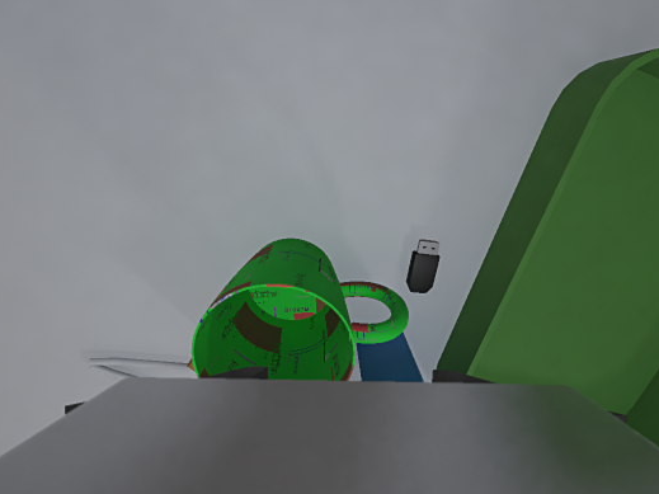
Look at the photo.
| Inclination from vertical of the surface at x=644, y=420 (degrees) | 0 |
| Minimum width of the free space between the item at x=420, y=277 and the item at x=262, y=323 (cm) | 2.7 |
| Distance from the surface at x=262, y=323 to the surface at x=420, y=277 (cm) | 11.2 |
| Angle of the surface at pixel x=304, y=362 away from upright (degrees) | 4 |
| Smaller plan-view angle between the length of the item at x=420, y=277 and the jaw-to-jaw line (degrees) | 83 |
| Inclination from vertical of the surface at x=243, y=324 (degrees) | 6 |
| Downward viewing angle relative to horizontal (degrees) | 72 |
